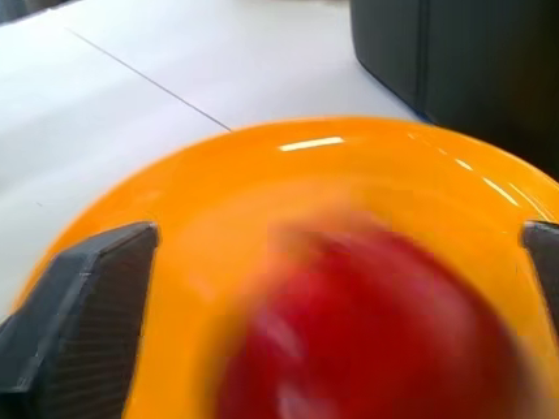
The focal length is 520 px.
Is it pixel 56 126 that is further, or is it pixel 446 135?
pixel 56 126

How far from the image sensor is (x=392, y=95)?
0.30m

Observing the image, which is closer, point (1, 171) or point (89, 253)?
point (89, 253)

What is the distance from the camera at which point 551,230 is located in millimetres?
95

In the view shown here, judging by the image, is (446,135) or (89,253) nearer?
(89,253)

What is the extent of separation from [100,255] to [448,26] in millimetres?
215

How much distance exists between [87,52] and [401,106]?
27.7 centimetres

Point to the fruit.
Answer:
(365, 366)

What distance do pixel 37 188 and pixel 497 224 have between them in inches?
8.84

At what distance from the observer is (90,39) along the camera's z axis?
0.45m

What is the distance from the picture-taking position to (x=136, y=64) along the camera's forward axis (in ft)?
1.28

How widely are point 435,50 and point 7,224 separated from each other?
0.23m

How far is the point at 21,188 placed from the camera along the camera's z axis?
0.893 ft

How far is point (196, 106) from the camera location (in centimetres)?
32.5

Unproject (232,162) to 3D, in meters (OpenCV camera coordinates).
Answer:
(-0.021, -0.022, 0.234)

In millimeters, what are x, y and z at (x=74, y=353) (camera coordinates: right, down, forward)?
(-26, 18, 63)

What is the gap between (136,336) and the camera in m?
0.09

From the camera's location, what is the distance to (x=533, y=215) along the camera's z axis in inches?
7.44
